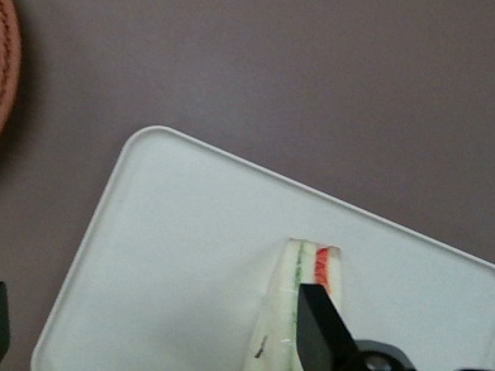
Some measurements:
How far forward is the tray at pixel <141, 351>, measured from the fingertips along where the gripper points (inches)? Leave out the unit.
9.9
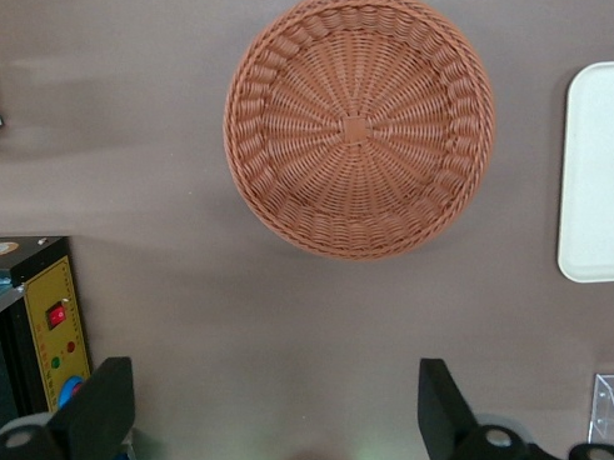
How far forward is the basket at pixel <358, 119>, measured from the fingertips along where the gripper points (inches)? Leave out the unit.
16.6
